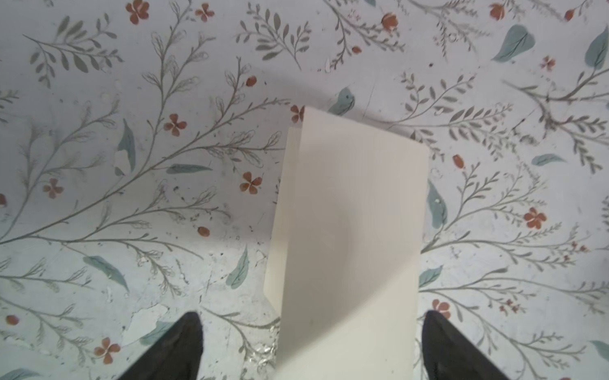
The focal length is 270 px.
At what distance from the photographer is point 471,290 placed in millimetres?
183

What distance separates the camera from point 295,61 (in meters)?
0.183

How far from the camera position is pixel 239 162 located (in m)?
0.183

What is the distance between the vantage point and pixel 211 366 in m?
0.183

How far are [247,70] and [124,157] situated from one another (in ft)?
0.319

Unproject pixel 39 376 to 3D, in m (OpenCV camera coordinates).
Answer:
(-0.165, 0.109, 0.183)

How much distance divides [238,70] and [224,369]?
0.598 ft

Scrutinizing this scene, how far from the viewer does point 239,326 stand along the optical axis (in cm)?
18.3

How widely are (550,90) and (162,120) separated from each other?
0.269 meters

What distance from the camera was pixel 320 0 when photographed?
0.601 feet

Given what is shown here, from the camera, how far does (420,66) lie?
0.183 meters

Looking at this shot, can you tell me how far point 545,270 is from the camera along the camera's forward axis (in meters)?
0.183

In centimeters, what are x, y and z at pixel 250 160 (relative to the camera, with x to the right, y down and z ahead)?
(-3.6, -1.9, 18.3)

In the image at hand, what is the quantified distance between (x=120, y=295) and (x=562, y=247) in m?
0.293

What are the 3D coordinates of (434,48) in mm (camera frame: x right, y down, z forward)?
(91, -93, 183)

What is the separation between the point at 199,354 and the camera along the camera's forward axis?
0.098m

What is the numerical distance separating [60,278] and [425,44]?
0.929 ft

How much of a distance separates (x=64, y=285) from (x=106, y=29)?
0.160m
